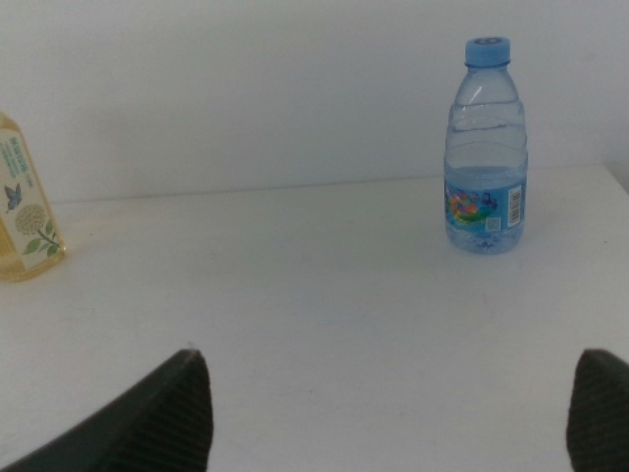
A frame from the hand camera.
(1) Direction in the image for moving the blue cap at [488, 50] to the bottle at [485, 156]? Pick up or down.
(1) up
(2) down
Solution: 2
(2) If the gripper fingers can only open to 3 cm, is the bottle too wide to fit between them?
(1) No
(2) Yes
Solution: 2
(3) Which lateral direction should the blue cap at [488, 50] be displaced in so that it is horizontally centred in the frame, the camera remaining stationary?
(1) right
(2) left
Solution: 2
